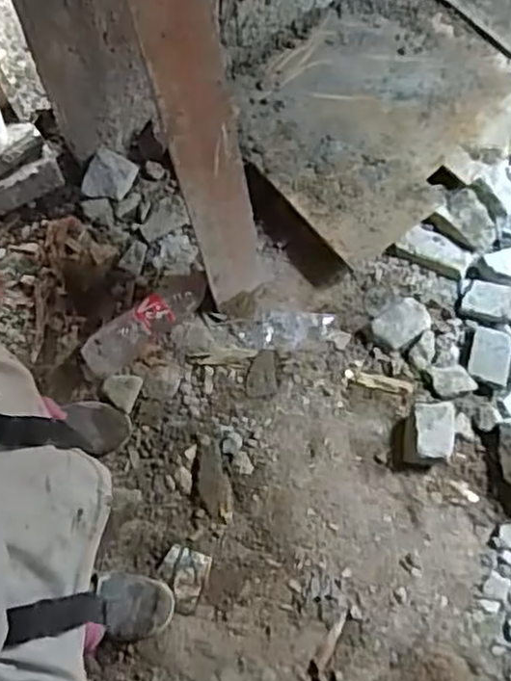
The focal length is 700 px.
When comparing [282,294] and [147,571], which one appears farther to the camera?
[282,294]

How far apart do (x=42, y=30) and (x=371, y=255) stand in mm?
826

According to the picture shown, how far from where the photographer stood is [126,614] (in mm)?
1310

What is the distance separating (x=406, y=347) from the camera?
1.58m

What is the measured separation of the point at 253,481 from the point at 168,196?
66.6 centimetres

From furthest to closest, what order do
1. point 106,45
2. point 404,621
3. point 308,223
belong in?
1. point 308,223
2. point 404,621
3. point 106,45

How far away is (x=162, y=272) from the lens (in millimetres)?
1559

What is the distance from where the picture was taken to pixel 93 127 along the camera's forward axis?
58.26 inches

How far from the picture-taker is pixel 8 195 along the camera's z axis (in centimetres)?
152.3

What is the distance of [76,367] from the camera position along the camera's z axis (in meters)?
1.47

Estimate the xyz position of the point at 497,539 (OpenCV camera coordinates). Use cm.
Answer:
(45.7, 37.6, 149.1)

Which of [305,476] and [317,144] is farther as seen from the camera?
[317,144]

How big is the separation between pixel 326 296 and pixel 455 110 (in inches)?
22.38

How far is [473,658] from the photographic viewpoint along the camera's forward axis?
4.639ft

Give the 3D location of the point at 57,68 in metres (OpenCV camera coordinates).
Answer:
(-0.397, -0.547, 1.312)

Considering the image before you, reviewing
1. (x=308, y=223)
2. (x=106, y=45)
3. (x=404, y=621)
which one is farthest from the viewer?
(x=308, y=223)

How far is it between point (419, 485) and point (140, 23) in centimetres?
104.2

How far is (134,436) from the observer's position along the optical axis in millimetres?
1452

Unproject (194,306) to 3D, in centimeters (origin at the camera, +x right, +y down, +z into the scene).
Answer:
(-13.6, -7.7, 150.1)

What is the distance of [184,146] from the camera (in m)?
1.13

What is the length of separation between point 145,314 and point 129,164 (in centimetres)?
39.4

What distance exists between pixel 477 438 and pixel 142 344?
71.3 centimetres

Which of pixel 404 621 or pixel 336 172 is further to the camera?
pixel 336 172
